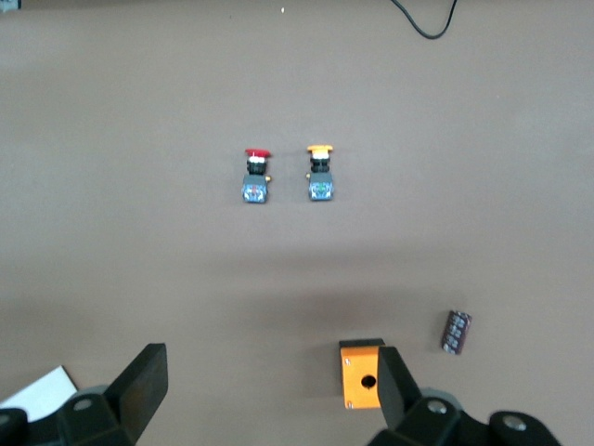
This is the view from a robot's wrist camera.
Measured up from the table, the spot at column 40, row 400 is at 7.0 cm.
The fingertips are 40.2 cm off the table.
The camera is 56.0 cm above the table.
